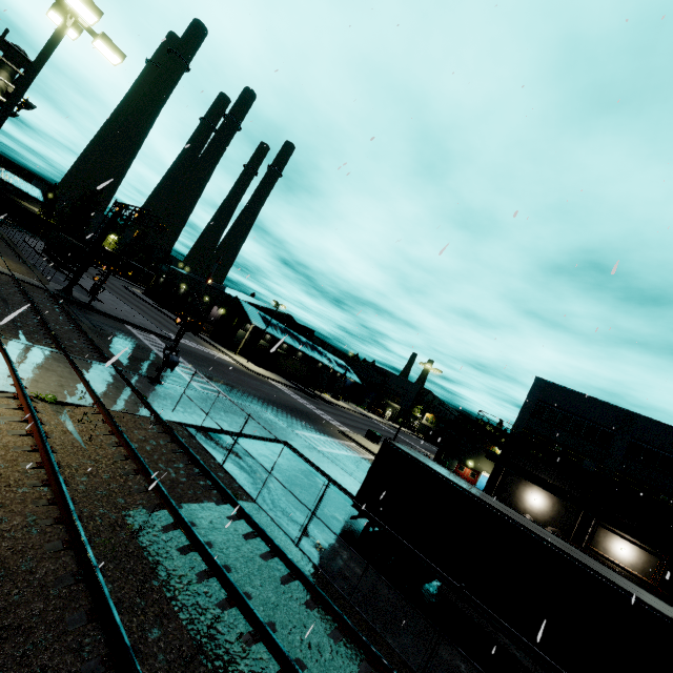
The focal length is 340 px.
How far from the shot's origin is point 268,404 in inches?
1146

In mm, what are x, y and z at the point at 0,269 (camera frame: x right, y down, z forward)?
(-24072, -4784, 24109)

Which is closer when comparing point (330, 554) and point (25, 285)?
point (330, 554)

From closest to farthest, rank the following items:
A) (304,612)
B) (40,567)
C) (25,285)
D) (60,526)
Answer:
(40,567) < (60,526) < (304,612) < (25,285)

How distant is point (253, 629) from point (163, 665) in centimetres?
171

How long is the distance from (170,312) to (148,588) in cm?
6495

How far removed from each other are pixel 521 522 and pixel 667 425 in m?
31.6

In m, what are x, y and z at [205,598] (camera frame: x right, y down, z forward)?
(-2.48, 4.97, 6.38)

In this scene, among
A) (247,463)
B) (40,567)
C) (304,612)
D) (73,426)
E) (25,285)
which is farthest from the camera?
(25,285)

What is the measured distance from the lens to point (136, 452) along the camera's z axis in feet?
31.4

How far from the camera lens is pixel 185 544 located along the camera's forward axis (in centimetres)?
739

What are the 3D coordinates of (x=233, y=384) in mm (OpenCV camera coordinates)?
(-9041, 4219, 29672)

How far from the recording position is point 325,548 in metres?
11.3

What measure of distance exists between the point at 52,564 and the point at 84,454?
4.01m

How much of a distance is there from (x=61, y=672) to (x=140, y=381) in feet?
45.6

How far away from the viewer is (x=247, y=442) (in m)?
17.6

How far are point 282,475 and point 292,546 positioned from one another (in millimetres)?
6044

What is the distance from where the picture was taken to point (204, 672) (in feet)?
16.9

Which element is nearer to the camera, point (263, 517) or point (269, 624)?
point (269, 624)

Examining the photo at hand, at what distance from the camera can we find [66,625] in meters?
4.71

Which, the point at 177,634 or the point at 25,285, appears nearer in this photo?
the point at 177,634

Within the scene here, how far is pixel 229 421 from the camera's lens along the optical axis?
17.8 m

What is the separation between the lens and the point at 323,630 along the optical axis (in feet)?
23.3
